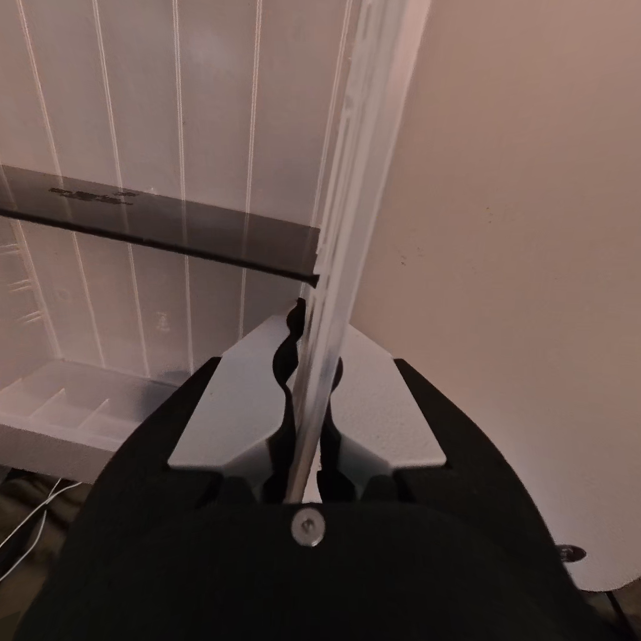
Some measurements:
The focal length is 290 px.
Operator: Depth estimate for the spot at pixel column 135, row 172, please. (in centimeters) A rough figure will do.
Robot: 15 cm
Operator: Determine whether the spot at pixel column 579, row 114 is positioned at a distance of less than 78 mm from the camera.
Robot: Nope
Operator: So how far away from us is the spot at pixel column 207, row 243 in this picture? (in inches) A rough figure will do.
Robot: 4 in
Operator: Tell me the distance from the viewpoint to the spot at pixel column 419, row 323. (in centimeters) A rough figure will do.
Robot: 18 cm
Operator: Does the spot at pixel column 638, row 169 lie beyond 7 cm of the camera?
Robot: Yep
